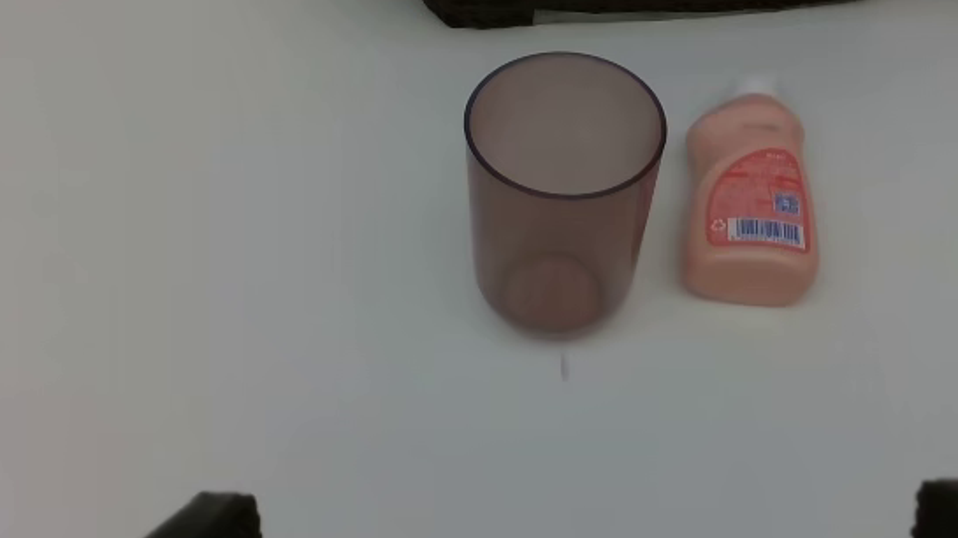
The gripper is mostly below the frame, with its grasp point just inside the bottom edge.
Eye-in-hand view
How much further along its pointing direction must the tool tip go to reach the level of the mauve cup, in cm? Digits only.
26.3
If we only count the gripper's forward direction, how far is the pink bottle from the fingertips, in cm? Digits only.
28.3
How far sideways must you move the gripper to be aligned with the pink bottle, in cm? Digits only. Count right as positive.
7.5
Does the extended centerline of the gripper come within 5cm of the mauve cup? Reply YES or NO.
YES.
